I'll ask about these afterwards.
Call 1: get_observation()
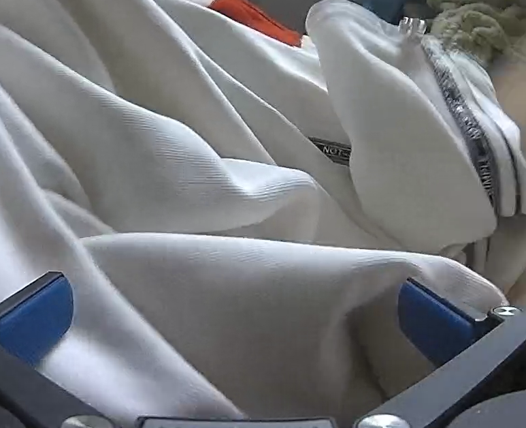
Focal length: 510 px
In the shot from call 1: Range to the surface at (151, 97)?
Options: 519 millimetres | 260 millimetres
260 millimetres
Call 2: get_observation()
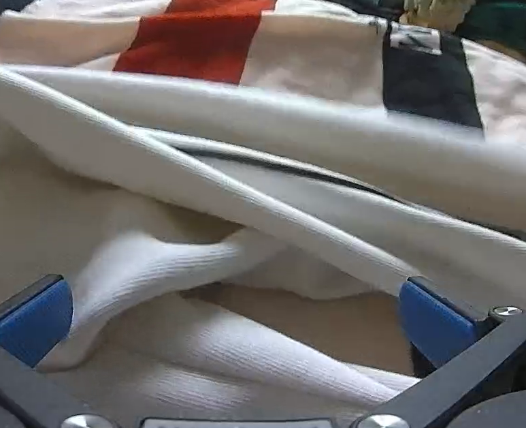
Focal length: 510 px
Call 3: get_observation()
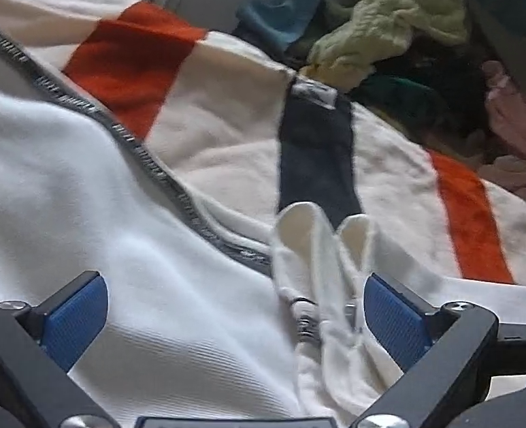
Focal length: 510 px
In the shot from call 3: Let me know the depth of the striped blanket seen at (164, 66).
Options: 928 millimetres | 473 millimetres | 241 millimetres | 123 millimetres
473 millimetres
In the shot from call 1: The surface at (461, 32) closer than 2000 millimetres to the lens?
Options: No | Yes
Yes
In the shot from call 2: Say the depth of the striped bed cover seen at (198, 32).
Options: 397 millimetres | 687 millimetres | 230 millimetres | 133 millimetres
397 millimetres
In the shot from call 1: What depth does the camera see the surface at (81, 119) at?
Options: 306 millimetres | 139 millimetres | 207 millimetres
207 millimetres
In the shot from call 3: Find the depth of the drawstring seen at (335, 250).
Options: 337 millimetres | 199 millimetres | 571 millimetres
337 millimetres
